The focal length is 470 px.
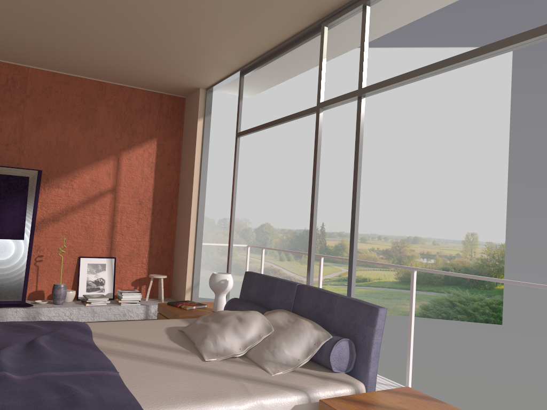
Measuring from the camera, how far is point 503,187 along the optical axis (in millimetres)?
21522

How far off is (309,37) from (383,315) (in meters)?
2.74

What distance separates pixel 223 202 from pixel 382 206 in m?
7.79

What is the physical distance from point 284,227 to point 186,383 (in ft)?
68.5

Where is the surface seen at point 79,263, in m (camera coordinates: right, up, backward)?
(-2.49, -0.75, -6.09)

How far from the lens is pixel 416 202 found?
22133 millimetres

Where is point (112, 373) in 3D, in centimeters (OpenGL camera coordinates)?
(-79, -82, -232)

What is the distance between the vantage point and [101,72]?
235 inches

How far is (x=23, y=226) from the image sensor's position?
543 cm

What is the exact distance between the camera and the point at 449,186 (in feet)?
71.9

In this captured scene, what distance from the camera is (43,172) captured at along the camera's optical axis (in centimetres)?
593

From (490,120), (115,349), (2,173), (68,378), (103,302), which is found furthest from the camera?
(490,120)

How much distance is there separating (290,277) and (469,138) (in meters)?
10.6

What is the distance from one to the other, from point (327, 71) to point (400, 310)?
39.3 ft

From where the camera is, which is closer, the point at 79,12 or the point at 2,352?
the point at 2,352

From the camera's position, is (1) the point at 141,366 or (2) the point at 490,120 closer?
(1) the point at 141,366

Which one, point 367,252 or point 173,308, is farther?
point 367,252

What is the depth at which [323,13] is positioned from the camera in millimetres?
3956

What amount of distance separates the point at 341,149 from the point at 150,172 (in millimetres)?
17196

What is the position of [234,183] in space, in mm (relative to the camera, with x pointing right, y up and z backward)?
(-449, 251, -5488)

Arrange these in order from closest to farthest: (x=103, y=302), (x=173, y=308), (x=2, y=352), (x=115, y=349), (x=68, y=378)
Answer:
(x=68, y=378) → (x=2, y=352) → (x=115, y=349) → (x=173, y=308) → (x=103, y=302)

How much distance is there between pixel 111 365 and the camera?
246 centimetres

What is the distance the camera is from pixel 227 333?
113 inches
